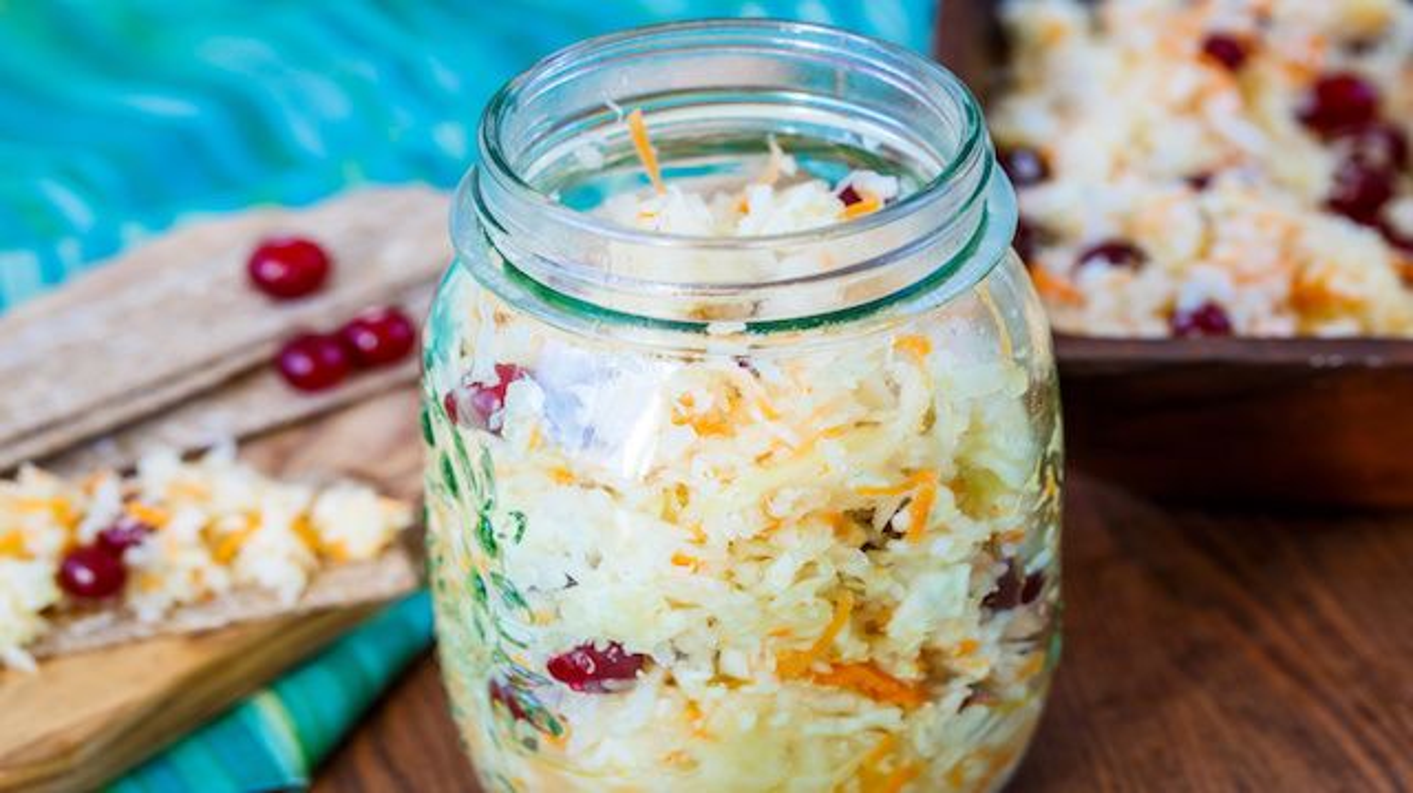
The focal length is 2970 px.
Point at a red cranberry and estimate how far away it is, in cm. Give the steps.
Location: (595, 665)
Endpoints: (548, 670), (645, 661)
Apparent size = sqrt((645 - 548)**2 + (670 - 661)**2) = 97 px
Physical size ~ 1.4 cm
Distance from the camera = focal length * physical size / apparent size = 2970 * 1.4 / 97 = 42.9 cm
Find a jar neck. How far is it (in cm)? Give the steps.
Location: (723, 131)
Endpoints: (462, 184), (1001, 175)
Apparent size = sqrt((1001 - 462)**2 + (184 - 175)**2) = 539 px
Physical size ~ 7.8 cm
Distance from the camera = focal length * physical size / apparent size = 2970 * 7.8 / 539 = 43.0 cm
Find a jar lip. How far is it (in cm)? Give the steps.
Location: (718, 244)
Endpoints: (480, 146), (979, 115)
Apparent size = sqrt((979 - 480)**2 + (146 - 115)**2) = 500 px
Physical size ~ 7.0 cm
Distance from the camera = focal length * physical size / apparent size = 2970 * 7.0 / 500 = 41.6 cm
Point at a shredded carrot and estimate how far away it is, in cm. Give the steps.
Location: (870, 683)
Endpoints: (811, 672), (926, 699)
Apparent size = sqrt((926 - 811)**2 + (699 - 672)**2) = 118 px
Physical size ~ 1.7 cm
Distance from the camera = focal length * physical size / apparent size = 2970 * 1.7 / 118 = 42.8 cm
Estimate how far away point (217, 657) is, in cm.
49.8
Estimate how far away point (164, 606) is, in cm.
50.4
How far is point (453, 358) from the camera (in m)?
0.431
